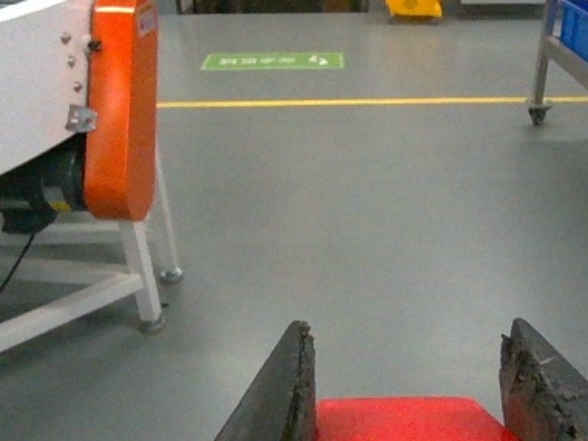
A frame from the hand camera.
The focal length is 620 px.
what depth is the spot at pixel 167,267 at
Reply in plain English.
1.76 metres.
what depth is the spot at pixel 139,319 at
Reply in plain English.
1.66 metres.
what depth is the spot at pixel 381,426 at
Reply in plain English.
0.09 metres.
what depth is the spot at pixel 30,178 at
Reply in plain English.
1.24 metres.
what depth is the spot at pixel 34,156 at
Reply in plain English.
1.12 metres.
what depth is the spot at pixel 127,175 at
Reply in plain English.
1.21 metres.
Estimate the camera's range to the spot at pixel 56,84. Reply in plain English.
Roughly 1.13 metres from the viewpoint.
